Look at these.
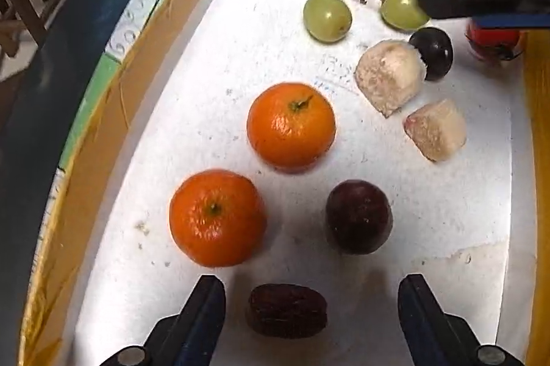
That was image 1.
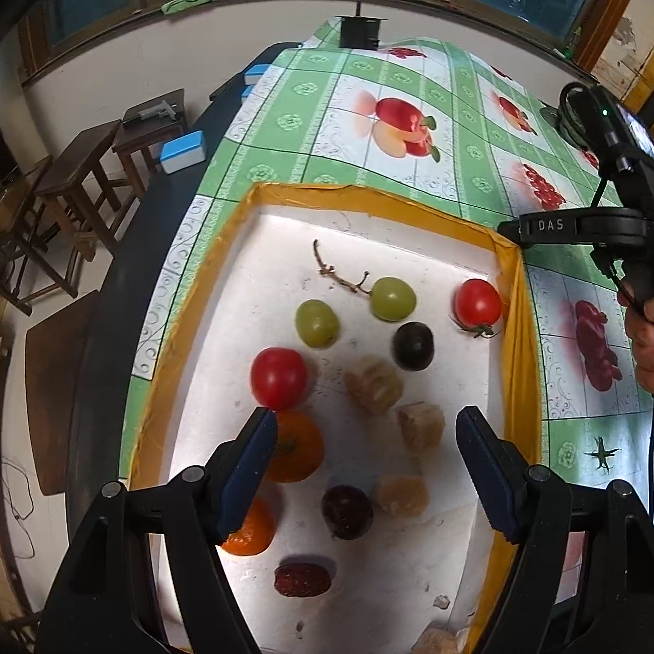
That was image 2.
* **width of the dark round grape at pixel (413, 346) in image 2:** 0.025 m
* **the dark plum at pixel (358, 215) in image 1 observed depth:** 0.138 m
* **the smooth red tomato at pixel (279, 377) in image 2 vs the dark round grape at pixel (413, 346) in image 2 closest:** the smooth red tomato
